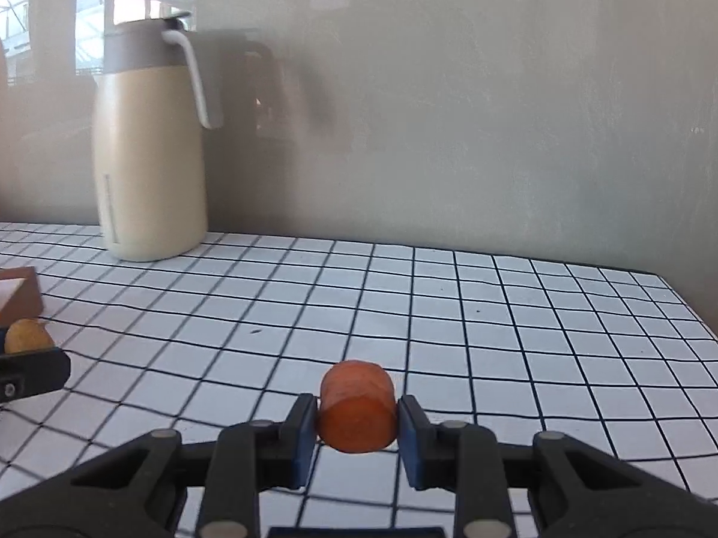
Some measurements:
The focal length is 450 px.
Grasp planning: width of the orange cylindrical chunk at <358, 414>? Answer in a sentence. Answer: The orange cylindrical chunk at <358, 414> is approximately 23 millimetres in width.
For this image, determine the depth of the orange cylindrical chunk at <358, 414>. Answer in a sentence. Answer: In camera coordinates, the orange cylindrical chunk at <358, 414> has a depth of 130 millimetres.
